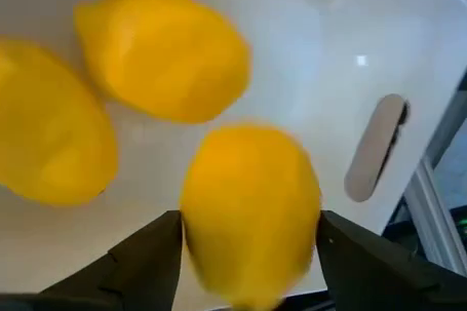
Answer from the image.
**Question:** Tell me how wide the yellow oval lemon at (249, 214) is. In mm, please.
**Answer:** 43 millimeters

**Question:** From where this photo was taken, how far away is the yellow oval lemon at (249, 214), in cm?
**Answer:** 9.6 centimeters

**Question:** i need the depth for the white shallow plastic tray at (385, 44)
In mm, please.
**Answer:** 144 millimeters

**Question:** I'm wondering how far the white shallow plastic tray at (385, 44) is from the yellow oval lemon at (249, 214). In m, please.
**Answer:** 0.104 meters

